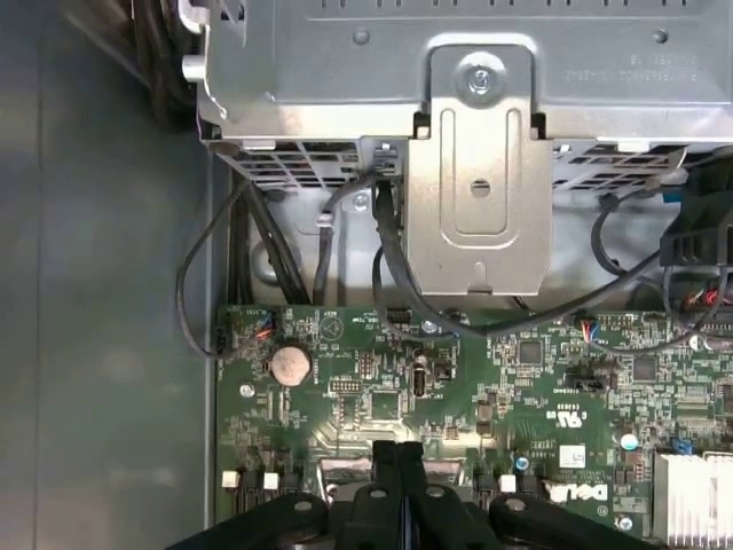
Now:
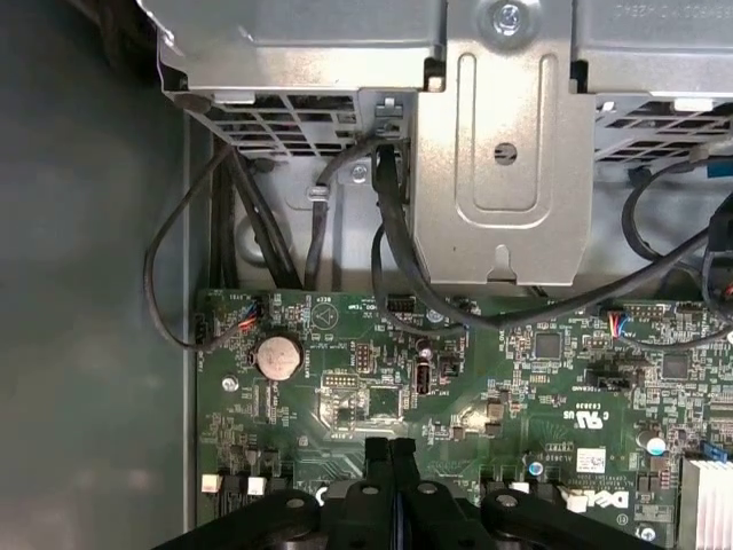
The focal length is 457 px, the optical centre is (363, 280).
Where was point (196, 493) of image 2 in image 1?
[215, 490]
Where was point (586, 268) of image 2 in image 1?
[564, 283]
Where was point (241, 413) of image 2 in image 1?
[256, 416]
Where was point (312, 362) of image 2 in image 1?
[320, 370]
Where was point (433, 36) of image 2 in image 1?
[420, 95]
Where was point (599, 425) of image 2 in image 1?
[578, 424]
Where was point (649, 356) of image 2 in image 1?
[621, 361]
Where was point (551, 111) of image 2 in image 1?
[517, 154]
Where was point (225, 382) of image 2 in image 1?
[242, 388]
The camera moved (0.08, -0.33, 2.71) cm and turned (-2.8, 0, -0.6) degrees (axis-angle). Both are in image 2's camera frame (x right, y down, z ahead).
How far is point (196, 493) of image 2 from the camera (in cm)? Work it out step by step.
In image 1: (215, 490)
Lens distortion: small
Without the rotation = (215, 490) rotated by (2.8, 0, 0.6) degrees = (216, 462)
Disparity in y = 462 - 493 = -31 px
Pixels from centre = 462 - 280 = 182 px
Depth = (focal length × move down - pixels from centre × move ahead) / disparity = (457 × (-0.33) - 182 × 2.71) / (-31) = (-150.81 - 493.22) / (-31) = -644.03 / (-31) = 20.8 cm
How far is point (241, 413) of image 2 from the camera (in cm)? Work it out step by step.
In image 1: (256, 416)
Lens distortion: small
Without the rotation = (256, 416) rotated by (2.8, 0, 0.6) degrees = (256, 391)
Disparity in y = 391 - 413 = -22 px
Pixels from centre = 391 - 280 = 111 px
Depth = (focal length × move down - pixels from centre × move ahead) / disparity = (457 × (-0.33) - 111 × 2.71) / (-22) = (-150.81 - 300.81) / (-22) = -451.62 / (-22) = 20.5 cm
